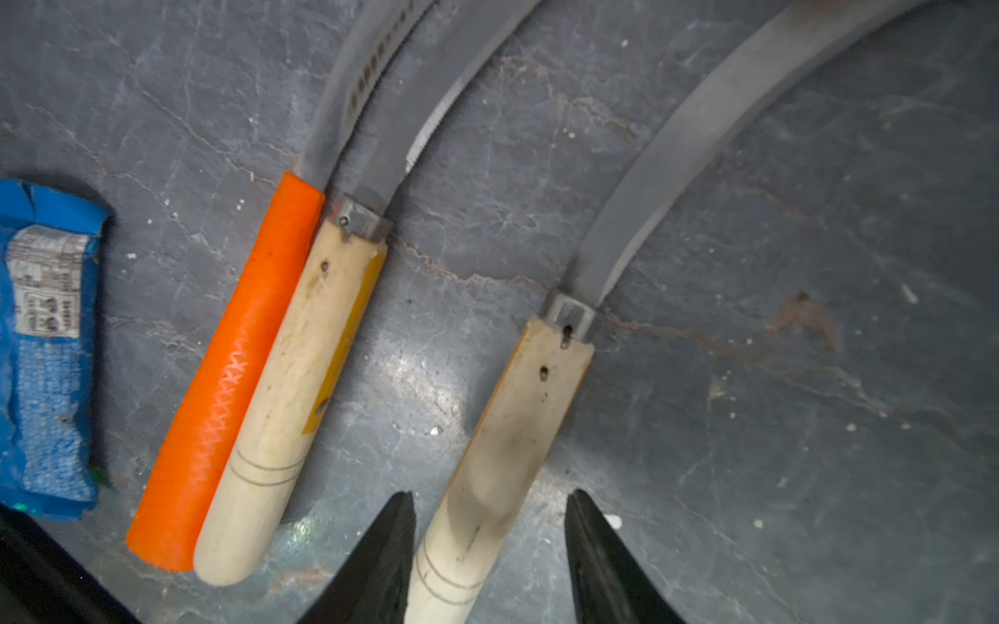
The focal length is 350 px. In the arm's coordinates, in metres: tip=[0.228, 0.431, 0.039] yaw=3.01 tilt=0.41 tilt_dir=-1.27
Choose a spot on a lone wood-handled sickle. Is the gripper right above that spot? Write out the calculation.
Lone wood-handled sickle: pixel (522, 410)
Going straight down, the gripper lands at: (496, 499)
Offset right in the image ~ 0.007 m
Offset up in the image ~ 0.025 m
Image right, in the arm's axes = (cos(yaw), sin(yaw)) = (cos(3.01), sin(3.01)) = (-0.991, 0.131)
Image up, in the arm's axes = (-sin(yaw), cos(yaw)) = (-0.131, -0.991)
Move = offset right * image right + offset up * image up = 0.007 * (-0.991, 0.131) + 0.025 * (-0.131, -0.991) = (-0.010, -0.024) m
Goal = tip + move = (0.228, 0.431) + (-0.010, -0.024) = (0.218, 0.407) m
Distance to move = sqrt((-0.010)**2 + (-0.024)**2) = 0.026 m
Lined up (within 0.02 m)? 0.026 >= 0.02, so no
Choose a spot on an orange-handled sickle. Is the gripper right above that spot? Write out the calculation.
Orange-handled sickle: pixel (227, 378)
Going straight down, the gripper lands at: (496, 499)
Offset right in the image ~ -0.095 m
Offset up in the image ~ 0.027 m
Image right, in the arm's axes = (cos(yaw), sin(yaw)) = (cos(3.01), sin(3.01)) = (-0.991, 0.131)
Image up, in the arm's axes = (-sin(yaw), cos(yaw)) = (-0.131, -0.991)
Move = offset right * image right + offset up * image up = -0.095 * (-0.991, 0.131) + 0.027 * (-0.131, -0.991) = (0.091, -0.039) m
Goal = tip + move = (0.228, 0.431) + (0.091, -0.039) = (0.319, 0.392) m
Distance to move = sqrt(0.091**2 + (-0.039)**2) = 0.099 m
Lined up (within 0.02 m)? 0.099 >= 0.02, so no
